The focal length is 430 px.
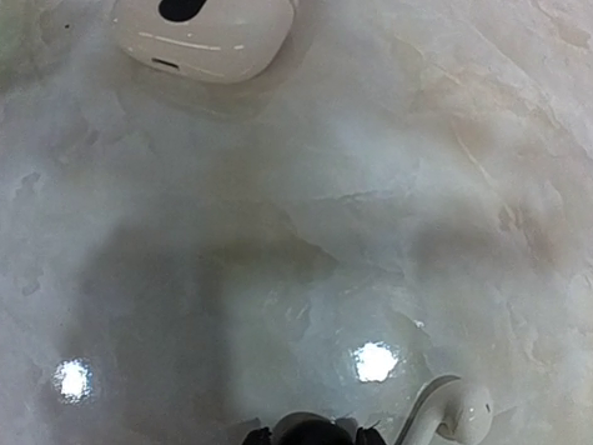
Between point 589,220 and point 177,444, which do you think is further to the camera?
point 589,220

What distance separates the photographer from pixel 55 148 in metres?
0.114

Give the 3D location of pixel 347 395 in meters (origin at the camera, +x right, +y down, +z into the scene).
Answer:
(0.013, 0.043, 0.100)

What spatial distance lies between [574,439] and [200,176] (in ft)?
0.448

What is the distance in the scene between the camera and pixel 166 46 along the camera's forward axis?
0.105 m

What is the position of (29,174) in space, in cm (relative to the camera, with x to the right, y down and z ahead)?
(-8.1, -1.5, 11.1)

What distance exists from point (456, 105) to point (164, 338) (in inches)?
4.32

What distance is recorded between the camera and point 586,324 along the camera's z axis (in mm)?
108

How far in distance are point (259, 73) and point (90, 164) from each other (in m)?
0.055

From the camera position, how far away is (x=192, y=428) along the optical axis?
0.096 metres

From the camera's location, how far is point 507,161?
12.1cm

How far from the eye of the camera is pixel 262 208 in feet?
0.369

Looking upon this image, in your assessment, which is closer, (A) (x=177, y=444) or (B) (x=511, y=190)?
(A) (x=177, y=444)

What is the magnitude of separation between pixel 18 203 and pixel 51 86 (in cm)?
4.0

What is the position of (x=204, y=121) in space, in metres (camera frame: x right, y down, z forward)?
(-0.027, -0.029, 0.118)

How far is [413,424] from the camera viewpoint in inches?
3.88

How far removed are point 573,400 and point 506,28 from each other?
0.133 m

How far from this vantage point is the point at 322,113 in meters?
0.121

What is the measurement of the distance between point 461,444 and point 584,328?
54 mm

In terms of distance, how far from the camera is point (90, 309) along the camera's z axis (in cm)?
10.2
